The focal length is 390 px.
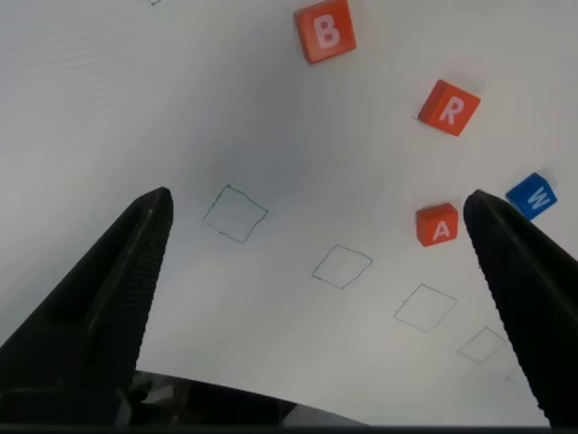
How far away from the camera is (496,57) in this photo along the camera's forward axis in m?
0.271

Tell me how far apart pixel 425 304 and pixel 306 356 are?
0.441 ft

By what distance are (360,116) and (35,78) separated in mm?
208

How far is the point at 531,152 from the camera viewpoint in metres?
0.320

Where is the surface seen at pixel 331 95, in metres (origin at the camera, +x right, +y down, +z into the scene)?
(0.029, -0.083, 0.265)

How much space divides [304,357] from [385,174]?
217 millimetres

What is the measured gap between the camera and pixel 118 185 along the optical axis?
0.271 meters

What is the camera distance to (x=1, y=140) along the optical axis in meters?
0.242

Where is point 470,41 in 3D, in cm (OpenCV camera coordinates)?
(12.3, -11.9, 26.2)

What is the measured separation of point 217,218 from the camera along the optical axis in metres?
0.300

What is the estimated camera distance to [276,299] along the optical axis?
1.172 feet

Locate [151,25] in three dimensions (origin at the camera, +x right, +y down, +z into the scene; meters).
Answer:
(-0.080, -0.111, 0.224)

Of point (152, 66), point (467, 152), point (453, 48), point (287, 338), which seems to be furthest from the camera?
point (287, 338)

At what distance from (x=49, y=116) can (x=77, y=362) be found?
0.224 meters

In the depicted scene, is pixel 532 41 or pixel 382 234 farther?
pixel 382 234

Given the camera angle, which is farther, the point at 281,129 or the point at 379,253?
the point at 379,253

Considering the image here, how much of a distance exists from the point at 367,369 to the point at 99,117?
372 millimetres

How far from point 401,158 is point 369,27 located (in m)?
0.100

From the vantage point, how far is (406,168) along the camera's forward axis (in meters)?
0.307

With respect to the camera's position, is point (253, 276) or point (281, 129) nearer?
point (281, 129)

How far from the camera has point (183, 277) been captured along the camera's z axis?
324 mm

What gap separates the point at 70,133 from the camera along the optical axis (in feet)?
0.811

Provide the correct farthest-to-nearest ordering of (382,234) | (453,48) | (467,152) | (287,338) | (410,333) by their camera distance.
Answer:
(410,333)
(287,338)
(382,234)
(467,152)
(453,48)
